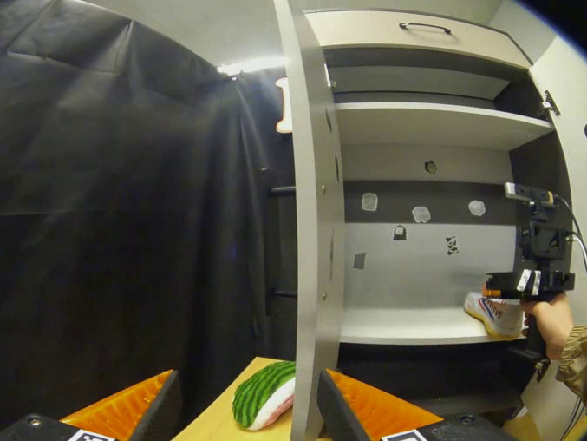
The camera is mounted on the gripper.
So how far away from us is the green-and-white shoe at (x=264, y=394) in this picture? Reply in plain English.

The range from the camera to the green-and-white shoe at (x=264, y=394) is 56.4 centimetres.

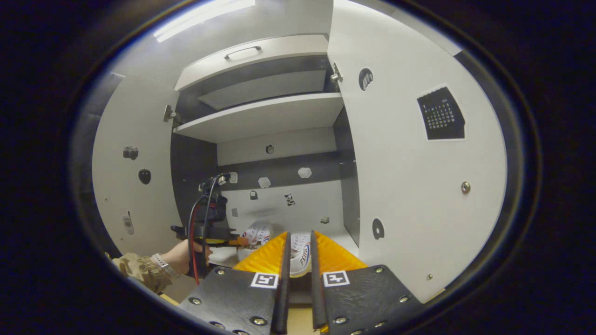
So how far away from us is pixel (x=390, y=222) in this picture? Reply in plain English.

The range from the camera to pixel (x=390, y=222) is 15.4 centimetres.

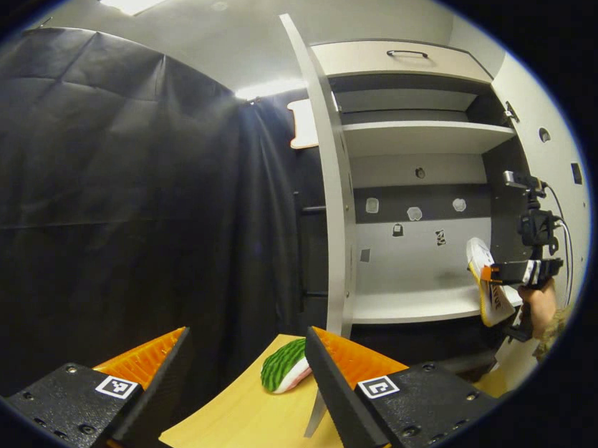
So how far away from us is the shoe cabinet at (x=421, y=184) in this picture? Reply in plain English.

The range from the camera to the shoe cabinet at (x=421, y=184) is 59.4 centimetres.

